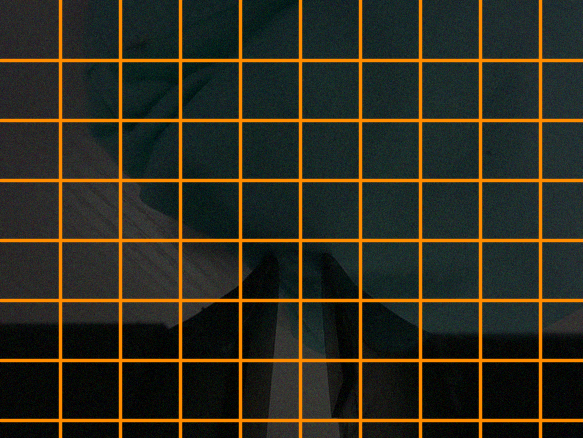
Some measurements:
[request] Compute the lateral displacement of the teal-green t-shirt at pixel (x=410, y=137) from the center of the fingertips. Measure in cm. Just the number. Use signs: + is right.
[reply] 3.9
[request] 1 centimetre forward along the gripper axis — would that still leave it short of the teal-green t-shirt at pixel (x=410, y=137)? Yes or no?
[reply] yes
